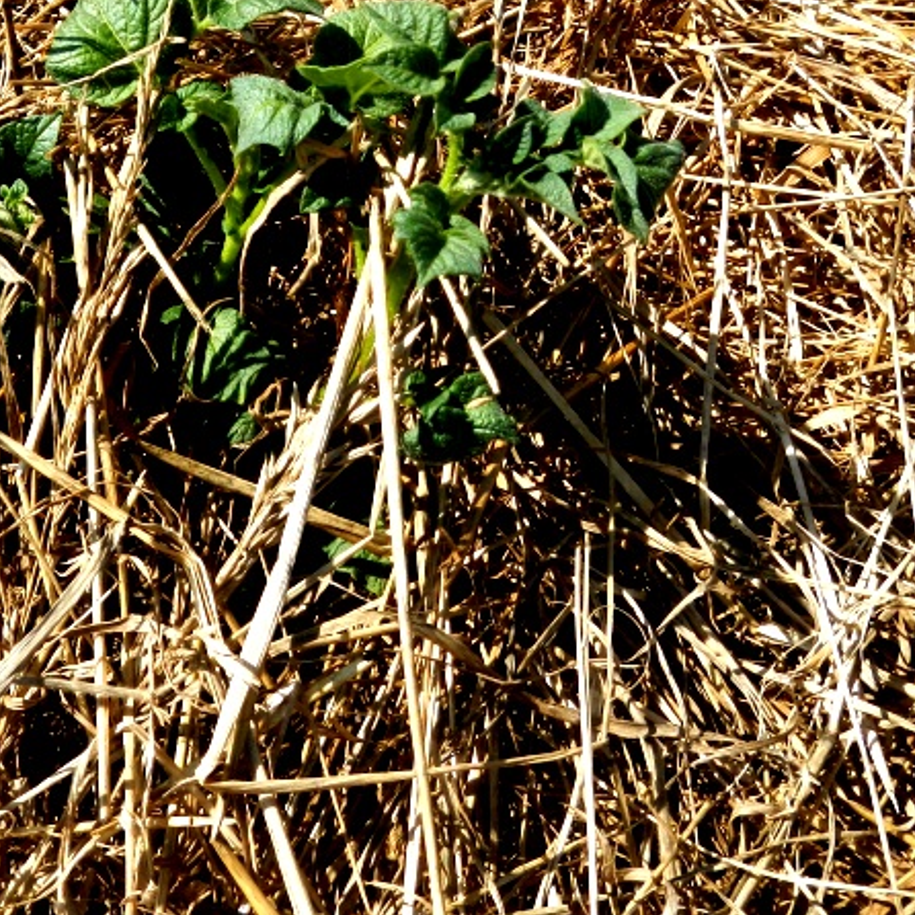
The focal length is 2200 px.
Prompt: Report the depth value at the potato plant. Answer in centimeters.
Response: 69.2 centimeters

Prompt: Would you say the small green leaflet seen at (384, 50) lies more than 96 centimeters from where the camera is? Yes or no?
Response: no

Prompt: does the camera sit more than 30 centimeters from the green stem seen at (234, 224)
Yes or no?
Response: yes

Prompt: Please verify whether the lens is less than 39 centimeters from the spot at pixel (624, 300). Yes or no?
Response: no

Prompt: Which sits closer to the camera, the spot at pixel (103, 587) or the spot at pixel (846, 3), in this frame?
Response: the spot at pixel (103, 587)

